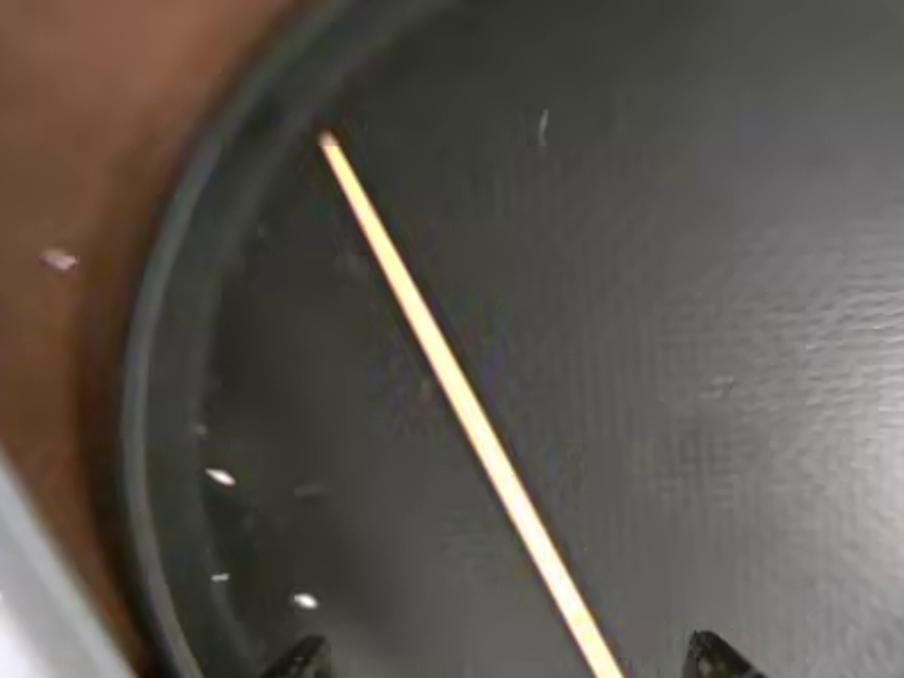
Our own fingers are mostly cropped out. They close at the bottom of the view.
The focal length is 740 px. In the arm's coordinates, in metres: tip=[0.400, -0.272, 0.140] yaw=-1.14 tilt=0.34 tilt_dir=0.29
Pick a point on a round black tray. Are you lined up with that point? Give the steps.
Round black tray: pixel (880, 343)
Where the gripper would land: (489, 459)
Gap right in the image ≈ 0.130 m
Gap up in the image ≈ 0.039 m
Image right, in the arm's axes = (cos(yaw), sin(yaw)) = (cos(-1.14), sin(-1.14)) = (0.418, -0.909)
Image up, in the arm's axes = (-sin(yaw), cos(yaw)) = (0.909, 0.418)
Move = gap right × image right + gap up × image up = 0.130 × (0.418, -0.909) + 0.039 × (0.909, 0.418) = (0.090, -0.102) m
Goal = tip + move = (0.400, -0.272) + (0.090, -0.102) = (0.490, -0.374) m
Distance to move = √(0.090² + (-0.102)²) = 0.136 m
Lined up (within 0.02 m)? 0.136 ≥ 0.02, so no
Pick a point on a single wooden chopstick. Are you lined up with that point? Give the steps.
Single wooden chopstick: pixel (494, 459)
Where the gripper would land: (489, 459)
Gap right in the image ≈ 0.002 m
Gap up in the image ≈ 0.000 m
Image right, in the arm's axes = (cos(yaw), sin(yaw)) = (cos(-1.14), sin(-1.14)) = (0.418, -0.909)
Image up, in the arm's axes = (-sin(yaw), cos(yaw)) = (0.909, 0.418)
Move = gap right × image right + gap up × image up = 0.002 × (0.418, -0.909) + 0.000 × (0.909, 0.418) = (0.001, -0.002) m
Goal = tip + move = (0.400, -0.272) + (0.001, -0.002) = (0.401, -0.274) m
Distance to move = √(0.001² + (-0.002)²) = 0.002 m
Lined up (within 0.02 m)? 0.002 < 0.02, so yes
